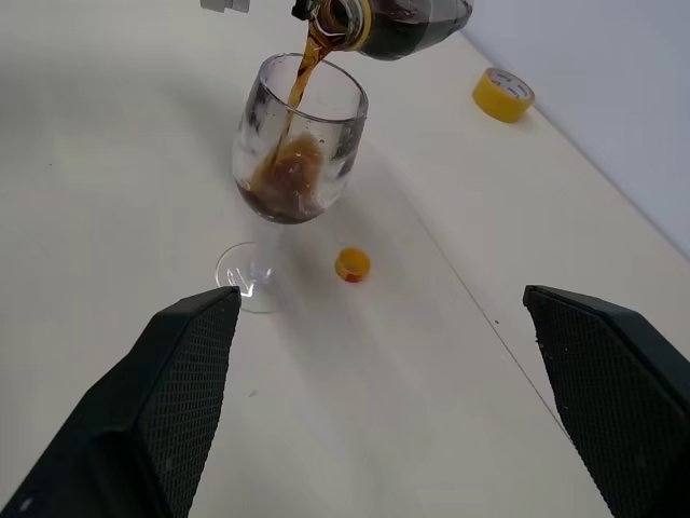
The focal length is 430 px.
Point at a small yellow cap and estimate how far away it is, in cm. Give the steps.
Location: (353, 264)
Endpoints: (334, 264), (370, 264)
Apparent size = 370 - 334 = 36 px
Real size ≈ 3.2 cm
Distance = focal length · real size / apparent size = 430 · 3.2 / 36 = 38.2 cm
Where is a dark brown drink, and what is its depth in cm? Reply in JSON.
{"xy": [303, 82], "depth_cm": 23.9}
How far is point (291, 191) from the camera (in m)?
0.240
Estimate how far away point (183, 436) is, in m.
0.070
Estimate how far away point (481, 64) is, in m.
0.775
